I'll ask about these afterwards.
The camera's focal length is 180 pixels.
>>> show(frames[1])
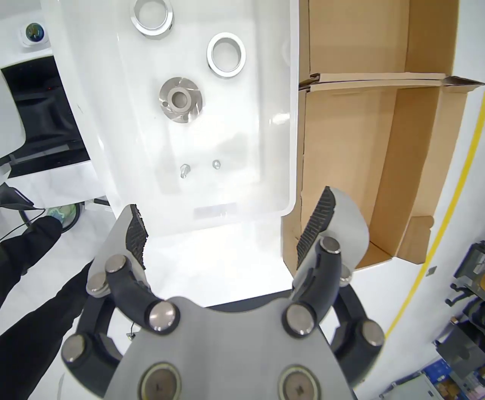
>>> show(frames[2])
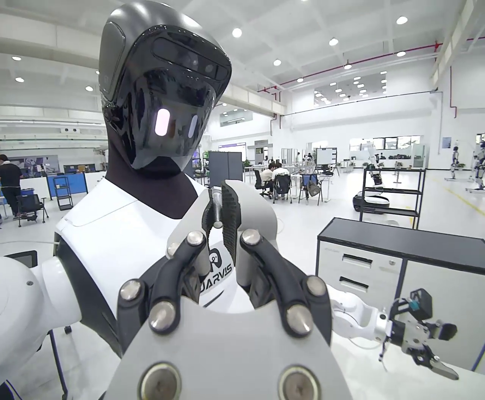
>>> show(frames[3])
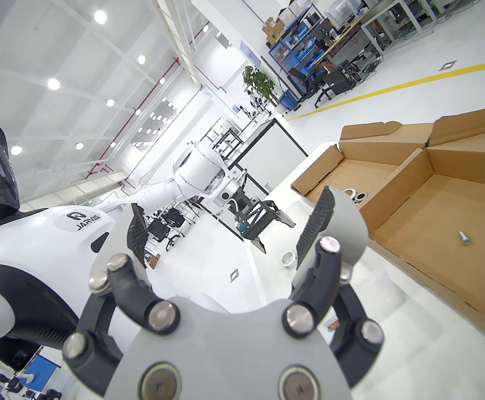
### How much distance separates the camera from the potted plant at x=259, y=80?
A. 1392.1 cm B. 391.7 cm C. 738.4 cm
B

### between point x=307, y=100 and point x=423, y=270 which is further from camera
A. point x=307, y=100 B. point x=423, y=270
A

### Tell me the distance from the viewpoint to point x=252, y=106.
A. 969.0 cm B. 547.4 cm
B

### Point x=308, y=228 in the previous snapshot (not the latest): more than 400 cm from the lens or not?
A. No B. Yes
A

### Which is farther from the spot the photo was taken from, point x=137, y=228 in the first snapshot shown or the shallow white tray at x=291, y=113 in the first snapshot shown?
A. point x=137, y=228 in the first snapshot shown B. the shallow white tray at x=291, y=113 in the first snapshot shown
B

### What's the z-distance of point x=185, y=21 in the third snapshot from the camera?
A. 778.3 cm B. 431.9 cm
B

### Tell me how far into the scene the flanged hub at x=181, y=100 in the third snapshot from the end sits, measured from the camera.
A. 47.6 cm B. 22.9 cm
B

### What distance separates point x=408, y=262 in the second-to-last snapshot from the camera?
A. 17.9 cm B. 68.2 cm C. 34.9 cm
B

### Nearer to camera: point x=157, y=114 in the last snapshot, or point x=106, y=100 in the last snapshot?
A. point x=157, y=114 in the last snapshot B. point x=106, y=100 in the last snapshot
B

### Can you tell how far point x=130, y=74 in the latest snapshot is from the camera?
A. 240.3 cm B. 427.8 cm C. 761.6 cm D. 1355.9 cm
B

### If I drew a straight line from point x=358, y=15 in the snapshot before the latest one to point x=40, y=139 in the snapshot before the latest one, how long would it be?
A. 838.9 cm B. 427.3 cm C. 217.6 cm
A

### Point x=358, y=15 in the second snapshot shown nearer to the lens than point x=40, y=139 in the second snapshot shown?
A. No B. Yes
B

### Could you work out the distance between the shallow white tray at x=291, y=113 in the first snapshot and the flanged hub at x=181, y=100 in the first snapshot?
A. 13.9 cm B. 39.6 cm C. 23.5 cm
A

